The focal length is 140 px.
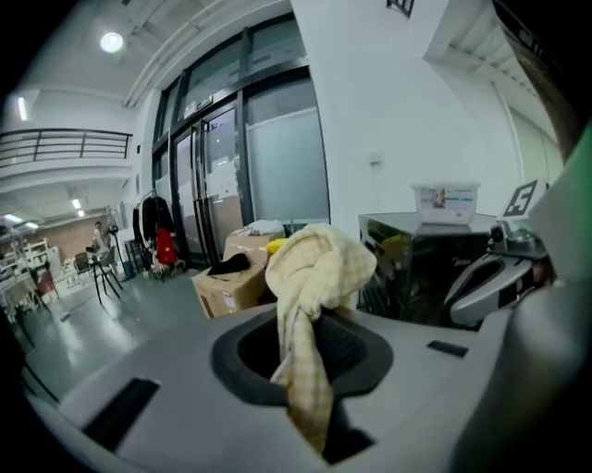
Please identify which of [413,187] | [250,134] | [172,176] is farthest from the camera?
[172,176]

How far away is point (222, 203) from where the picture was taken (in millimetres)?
1657

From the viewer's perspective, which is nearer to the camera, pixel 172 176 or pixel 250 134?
pixel 250 134

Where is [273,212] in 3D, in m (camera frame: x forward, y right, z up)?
(1.516, -0.265, 0.251)

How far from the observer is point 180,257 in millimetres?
2066

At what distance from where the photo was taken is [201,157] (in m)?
1.561

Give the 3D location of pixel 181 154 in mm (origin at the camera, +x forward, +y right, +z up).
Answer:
(1715, -1898, 1334)

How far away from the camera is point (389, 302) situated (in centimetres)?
25.5

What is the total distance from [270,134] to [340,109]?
814 millimetres

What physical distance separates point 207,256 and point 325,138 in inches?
83.71

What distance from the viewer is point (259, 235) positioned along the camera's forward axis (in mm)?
1154

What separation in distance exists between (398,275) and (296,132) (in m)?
1.543

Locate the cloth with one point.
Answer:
(314, 278)

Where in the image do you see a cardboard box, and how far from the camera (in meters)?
(231, 282), 0.815 meters

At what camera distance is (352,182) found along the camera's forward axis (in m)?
0.948

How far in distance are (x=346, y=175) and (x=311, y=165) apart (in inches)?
18.94

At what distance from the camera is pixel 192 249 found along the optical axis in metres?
2.046

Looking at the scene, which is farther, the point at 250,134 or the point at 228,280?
the point at 250,134

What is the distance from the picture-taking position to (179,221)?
1.968 meters
